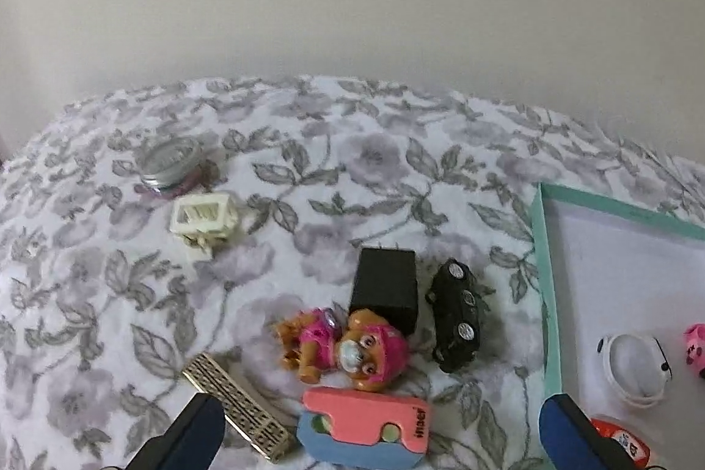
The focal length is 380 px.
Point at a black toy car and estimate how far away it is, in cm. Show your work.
Pixel: (458, 316)
Edge pixels: (448, 259), (460, 368)
Apparent size = √((460 - 448)² + (368 - 259)²) = 110 px
Physical size ≈ 6.8 cm
Depth = focal length × physical size / apparent size = 380 × 6.8 / 110 = 23.5 cm
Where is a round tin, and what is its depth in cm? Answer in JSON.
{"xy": [171, 164], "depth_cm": 30.4}
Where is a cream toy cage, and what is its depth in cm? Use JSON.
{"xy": [204, 219], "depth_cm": 27.0}
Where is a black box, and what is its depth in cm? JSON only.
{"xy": [386, 289], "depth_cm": 22.9}
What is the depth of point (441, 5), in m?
0.365
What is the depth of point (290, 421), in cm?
20.7
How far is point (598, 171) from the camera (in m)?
0.355
